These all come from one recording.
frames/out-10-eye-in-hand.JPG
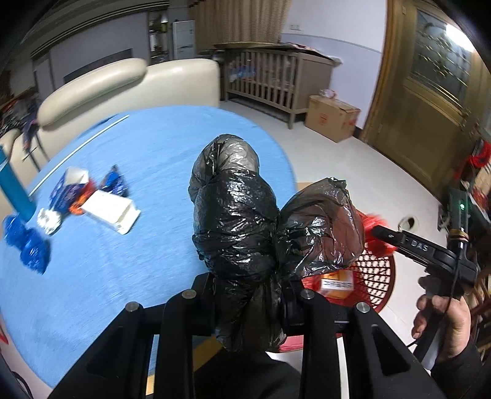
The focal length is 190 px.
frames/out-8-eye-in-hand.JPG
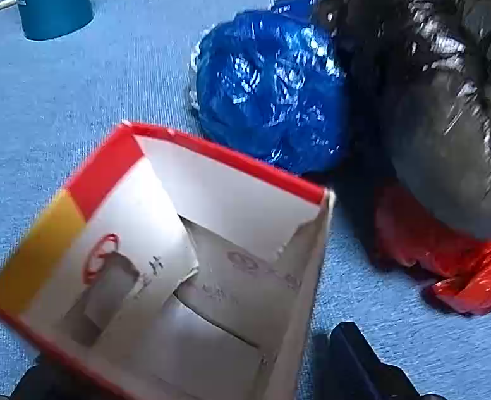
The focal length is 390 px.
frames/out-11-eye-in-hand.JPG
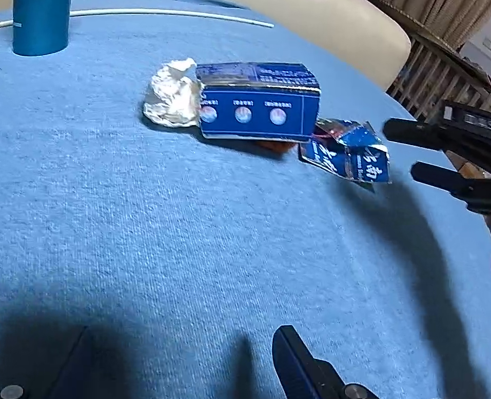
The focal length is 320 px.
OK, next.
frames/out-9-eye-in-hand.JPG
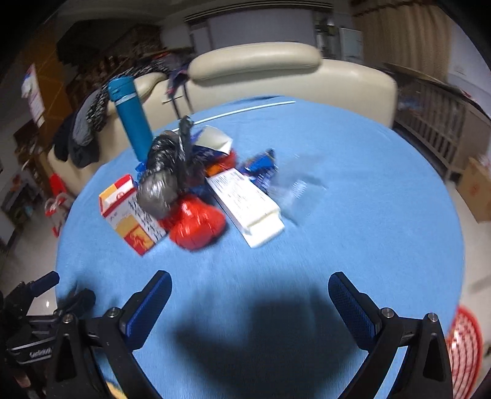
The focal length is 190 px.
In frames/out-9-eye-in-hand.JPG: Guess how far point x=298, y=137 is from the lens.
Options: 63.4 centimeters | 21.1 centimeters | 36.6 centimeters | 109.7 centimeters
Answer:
36.6 centimeters
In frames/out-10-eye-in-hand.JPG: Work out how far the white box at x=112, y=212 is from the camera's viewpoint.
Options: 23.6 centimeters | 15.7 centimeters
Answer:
23.6 centimeters
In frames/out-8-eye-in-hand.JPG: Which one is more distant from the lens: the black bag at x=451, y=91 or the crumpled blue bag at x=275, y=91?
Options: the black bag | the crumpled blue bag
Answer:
the crumpled blue bag
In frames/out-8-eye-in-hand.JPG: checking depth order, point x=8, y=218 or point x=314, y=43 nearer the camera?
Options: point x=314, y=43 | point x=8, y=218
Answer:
point x=314, y=43
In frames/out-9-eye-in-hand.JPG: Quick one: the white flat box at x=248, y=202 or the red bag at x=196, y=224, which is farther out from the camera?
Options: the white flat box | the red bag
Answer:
the white flat box
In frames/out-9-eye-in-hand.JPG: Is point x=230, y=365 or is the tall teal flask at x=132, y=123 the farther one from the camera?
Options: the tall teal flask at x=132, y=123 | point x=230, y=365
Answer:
the tall teal flask at x=132, y=123
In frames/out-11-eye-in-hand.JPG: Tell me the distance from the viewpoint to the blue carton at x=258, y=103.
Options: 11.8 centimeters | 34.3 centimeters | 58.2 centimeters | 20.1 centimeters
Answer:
20.1 centimeters
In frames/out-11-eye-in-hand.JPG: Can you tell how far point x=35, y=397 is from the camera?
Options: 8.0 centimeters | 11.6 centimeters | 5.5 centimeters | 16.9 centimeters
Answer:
5.5 centimeters
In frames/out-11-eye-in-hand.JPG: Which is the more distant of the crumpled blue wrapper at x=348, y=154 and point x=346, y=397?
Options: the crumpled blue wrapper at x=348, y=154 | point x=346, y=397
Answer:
the crumpled blue wrapper at x=348, y=154
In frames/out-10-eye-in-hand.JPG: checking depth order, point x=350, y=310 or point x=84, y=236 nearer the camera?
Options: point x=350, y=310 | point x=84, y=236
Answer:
point x=350, y=310
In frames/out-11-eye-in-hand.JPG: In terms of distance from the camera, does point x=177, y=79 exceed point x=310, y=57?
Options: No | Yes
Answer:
No
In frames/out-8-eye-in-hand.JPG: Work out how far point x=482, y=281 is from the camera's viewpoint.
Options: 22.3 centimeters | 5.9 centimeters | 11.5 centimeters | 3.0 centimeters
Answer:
11.5 centimeters
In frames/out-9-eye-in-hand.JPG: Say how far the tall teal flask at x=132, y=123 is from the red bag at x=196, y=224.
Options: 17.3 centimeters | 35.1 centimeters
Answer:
35.1 centimeters
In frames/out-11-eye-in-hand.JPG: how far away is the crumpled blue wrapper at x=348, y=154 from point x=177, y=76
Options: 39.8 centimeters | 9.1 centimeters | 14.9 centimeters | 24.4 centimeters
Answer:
14.9 centimeters
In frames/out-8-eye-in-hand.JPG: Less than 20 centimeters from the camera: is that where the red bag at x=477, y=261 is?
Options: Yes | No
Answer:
Yes
